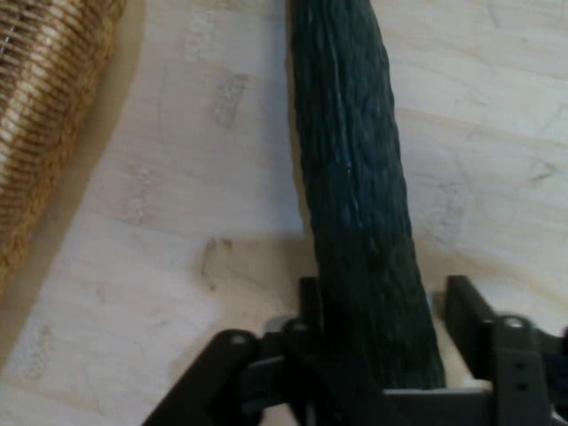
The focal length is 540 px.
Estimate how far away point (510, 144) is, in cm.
21.4
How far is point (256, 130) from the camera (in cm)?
22.5
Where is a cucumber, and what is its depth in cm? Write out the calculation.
Position in the image: (377, 312)
Endpoints: (308, 204), (405, 187)
Size in pixels = sqrt((405 - 308)**2 + (204 - 187)**2) = 98 px
Actual size ~ 3.5 cm
Distance from the camera = focal length * actual size / size in pixels = 540 * 3.5 / 98 = 19.3 cm
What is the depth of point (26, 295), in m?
0.230
